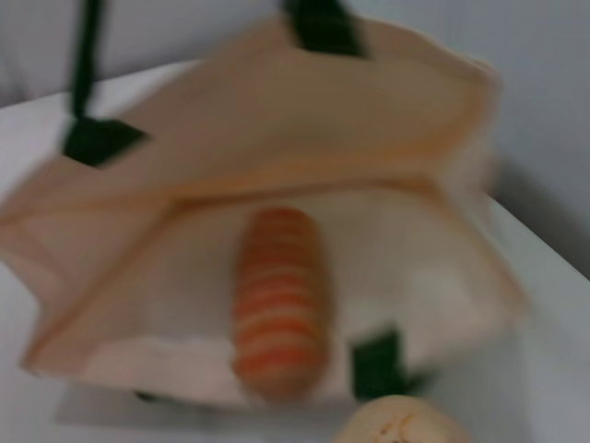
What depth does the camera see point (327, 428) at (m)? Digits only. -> 0.345
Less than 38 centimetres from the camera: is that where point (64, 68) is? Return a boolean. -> False
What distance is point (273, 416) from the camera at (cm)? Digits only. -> 35.5
